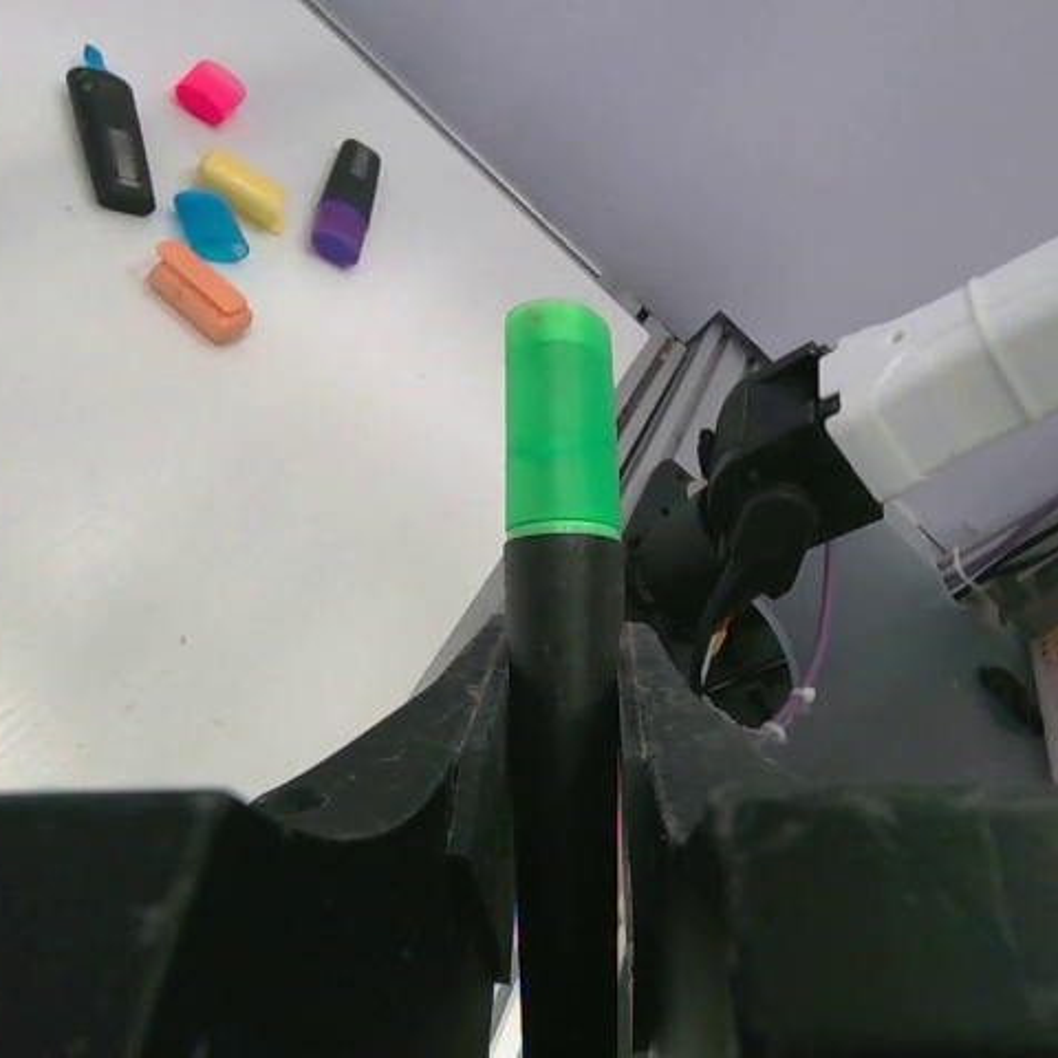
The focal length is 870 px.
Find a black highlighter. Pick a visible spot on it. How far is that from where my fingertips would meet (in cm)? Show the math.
Where the fingertips would meet: at (574, 635), depth ~ 14.9 cm
Black highlighter: at (104, 104), depth ~ 38.5 cm
Forward = object depth - fingertip depth = 38.5 - 14.9 = 23.6 cm
Right of the fingertips ~ -22.1 cm
Down from the fingertips ~ -21.3 cm
Straight-line distance = sqrt(forward**2 + right**2 + down**2) = sqrt(23.6**2 + (-22.1)**2 + (-21.3)**2) = 38.7 cm
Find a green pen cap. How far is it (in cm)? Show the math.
Pixel: (565, 468)
Opposite edges: (561, 300), (564, 532)
Size in the image = sqrt((564 - 561)**2 + (532 - 300)**2) = 232 px
Actual size ~ 3.3 cm
Distance from the camera = focal length * actual size / size in the image = 870 * 3.3 / 232 = 12.4 cm
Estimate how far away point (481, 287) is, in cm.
52.6
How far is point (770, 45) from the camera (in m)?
0.572
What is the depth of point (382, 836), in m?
0.054
